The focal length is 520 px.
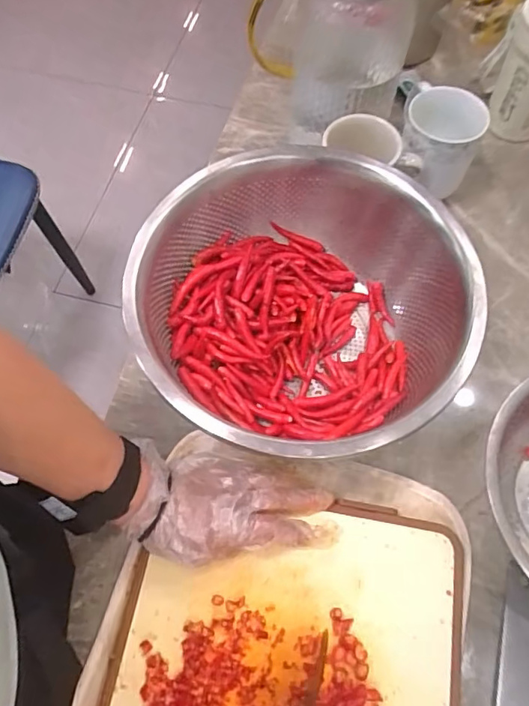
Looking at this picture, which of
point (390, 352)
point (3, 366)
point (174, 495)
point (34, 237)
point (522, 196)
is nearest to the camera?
point (3, 366)

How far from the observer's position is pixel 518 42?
1.867 feet

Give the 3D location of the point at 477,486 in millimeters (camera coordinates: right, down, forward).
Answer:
(195, 121, 474)

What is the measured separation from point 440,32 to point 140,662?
0.760 meters

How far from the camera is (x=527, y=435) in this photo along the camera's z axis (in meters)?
0.477

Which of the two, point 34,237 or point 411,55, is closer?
point 411,55

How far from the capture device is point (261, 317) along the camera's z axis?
49.5 centimetres

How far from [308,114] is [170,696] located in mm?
568

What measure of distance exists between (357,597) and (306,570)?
45 millimetres

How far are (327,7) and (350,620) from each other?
20.85 inches

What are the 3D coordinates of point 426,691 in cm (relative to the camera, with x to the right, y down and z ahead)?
(12.2, 25.5, 39.1)

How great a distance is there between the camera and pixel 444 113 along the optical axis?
540mm

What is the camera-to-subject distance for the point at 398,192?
460 millimetres

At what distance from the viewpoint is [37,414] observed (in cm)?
29.4

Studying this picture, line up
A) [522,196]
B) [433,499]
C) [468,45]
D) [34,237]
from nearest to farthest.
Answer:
1. [433,499]
2. [522,196]
3. [468,45]
4. [34,237]

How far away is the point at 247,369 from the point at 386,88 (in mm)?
318

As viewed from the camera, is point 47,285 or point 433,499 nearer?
point 433,499

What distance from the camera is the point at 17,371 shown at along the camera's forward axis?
28.2cm

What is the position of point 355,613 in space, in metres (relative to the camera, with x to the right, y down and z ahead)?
(0.073, 0.208, 0.415)

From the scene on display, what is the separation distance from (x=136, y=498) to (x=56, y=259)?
0.906 metres

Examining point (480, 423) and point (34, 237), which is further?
point (34, 237)

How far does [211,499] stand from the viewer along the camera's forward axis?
1.325ft

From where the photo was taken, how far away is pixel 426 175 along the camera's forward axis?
548mm
